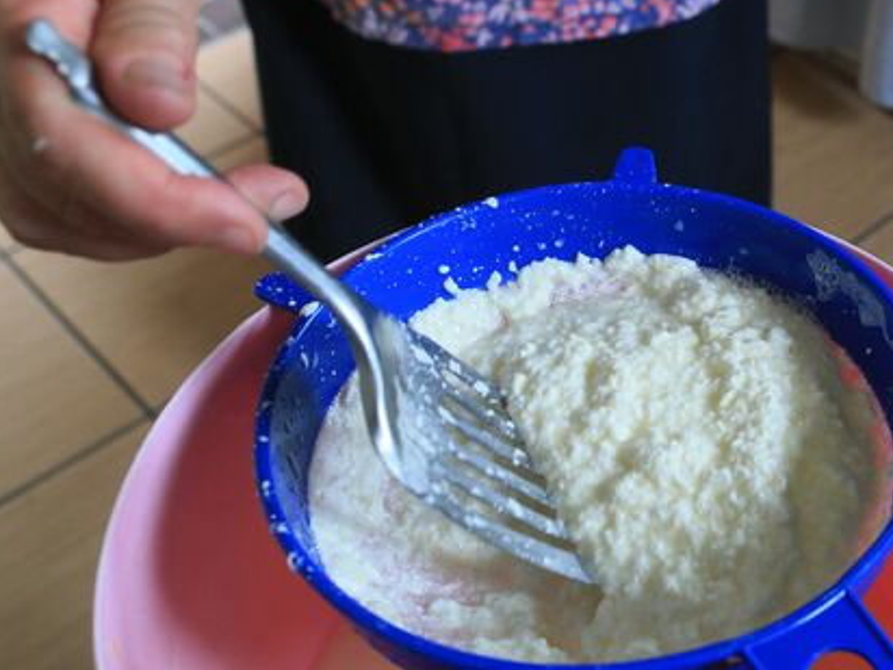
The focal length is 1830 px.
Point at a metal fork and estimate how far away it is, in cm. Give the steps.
Position in the image: (395, 376)
Opposite edges: (40, 20), (586, 580)
Size in pixels = sqrt((586 - 40)**2 + (580 - 20)**2) = 782 px
True size ~ 19.7 cm
Distance from the camera = focal length * true size / size in pixels = 1830 * 19.7 / 782 = 46.1 cm
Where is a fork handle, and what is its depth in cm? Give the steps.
Position in the image: (200, 165)
Opposite edges: (27, 31), (369, 335)
Size in pixels = sqrt((369 - 27)**2 + (335 - 31)**2) = 458 px
True size ~ 10.3 cm
Distance from the camera = focal length * true size / size in pixels = 1830 * 10.3 / 458 = 41.2 cm
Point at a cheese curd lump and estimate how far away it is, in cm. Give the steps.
Position in the image: (627, 465)
Opposite edges: (315, 534), (878, 408)
Size in pixels = sqrt((878 - 315)**2 + (534 - 408)**2) = 577 px
True size ~ 15.0 cm
Distance from the camera = focal length * true size / size in pixels = 1830 * 15.0 / 577 = 47.6 cm
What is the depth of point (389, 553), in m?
0.481
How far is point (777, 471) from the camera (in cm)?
46.1
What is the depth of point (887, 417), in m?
0.470
